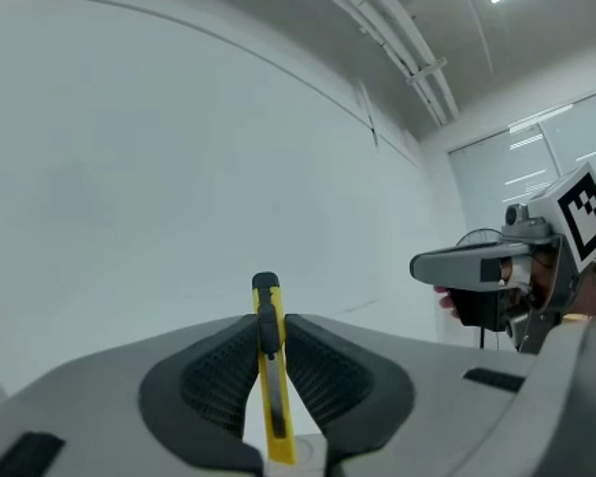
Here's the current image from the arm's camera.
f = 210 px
Prompt: Let me know the depth of the point at (224, 169).
A) 456 cm B) 54 cm C) 109 cm D) 223 cm
Response: B

Prompt: Compared with the point at (282, 44), is the point at (222, 211) closer to the camera?
A) Yes B) No
Response: A

Prompt: Camera-to-point at (167, 155) range?
A) 26 cm B) 70 cm C) 16 cm D) 43 cm
Response: D

Prompt: Quick check: how far is the point at (274, 45) from the point at (197, 206)?
A) 100 cm B) 69 cm C) 47 cm D) 146 cm
Response: A

Prompt: How far does the point at (167, 155) sit from the point at (282, 44)?
A) 55 cm B) 190 cm C) 102 cm D) 354 cm
Response: C

Prompt: What's the as-the-crow-flies distance from the point at (224, 169) to the point at (222, 211)?
A) 6 cm B) 25 cm C) 13 cm D) 3 cm
Response: C

Prompt: Can you tell how far the point at (325, 145) is from the camera?
A) 55 cm B) 88 cm
Response: B

Prompt: Which of the two, the point at (197, 206) or the point at (274, 45), is further from the camera?
A) the point at (274, 45) B) the point at (197, 206)
Response: A

